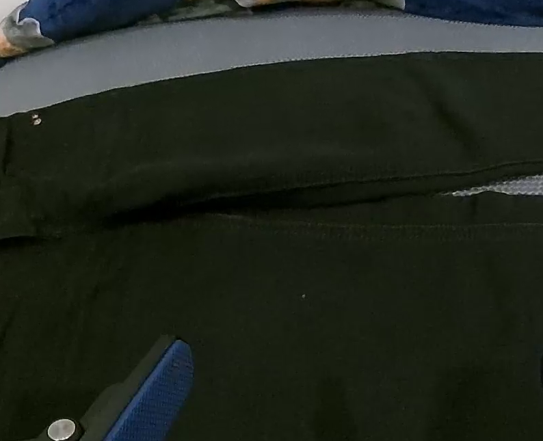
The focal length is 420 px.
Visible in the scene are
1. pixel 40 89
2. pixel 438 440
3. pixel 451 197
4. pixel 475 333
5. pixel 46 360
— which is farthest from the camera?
pixel 40 89

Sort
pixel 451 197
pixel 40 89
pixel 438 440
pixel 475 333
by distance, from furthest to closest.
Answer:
pixel 40 89
pixel 451 197
pixel 475 333
pixel 438 440

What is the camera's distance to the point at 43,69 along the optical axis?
0.523 metres

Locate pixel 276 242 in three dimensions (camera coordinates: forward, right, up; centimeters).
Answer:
(25.8, 0.3, -1.3)

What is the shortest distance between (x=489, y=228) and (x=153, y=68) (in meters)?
0.387

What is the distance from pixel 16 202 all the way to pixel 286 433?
0.921ft

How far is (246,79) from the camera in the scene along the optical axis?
392mm

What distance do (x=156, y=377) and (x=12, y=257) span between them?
25.5 cm

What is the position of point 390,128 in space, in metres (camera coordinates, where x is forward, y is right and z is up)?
(0.313, 0.090, 0.071)

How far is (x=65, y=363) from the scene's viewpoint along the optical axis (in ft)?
0.740

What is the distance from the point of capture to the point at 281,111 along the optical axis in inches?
13.68

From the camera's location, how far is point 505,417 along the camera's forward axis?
16.6cm

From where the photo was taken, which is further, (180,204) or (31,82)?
(31,82)

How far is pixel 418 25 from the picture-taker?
17.32 inches

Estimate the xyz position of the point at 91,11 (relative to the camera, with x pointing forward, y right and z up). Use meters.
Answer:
(0.515, -0.274, 0.289)

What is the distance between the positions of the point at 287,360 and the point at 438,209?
0.445 ft

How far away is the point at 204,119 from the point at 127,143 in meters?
0.071

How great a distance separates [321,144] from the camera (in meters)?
0.305

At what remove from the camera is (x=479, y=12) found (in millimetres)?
428

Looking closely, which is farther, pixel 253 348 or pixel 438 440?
pixel 253 348

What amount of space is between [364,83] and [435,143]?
0.103 meters

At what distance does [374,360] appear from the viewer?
20.1cm

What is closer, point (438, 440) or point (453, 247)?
point (438, 440)
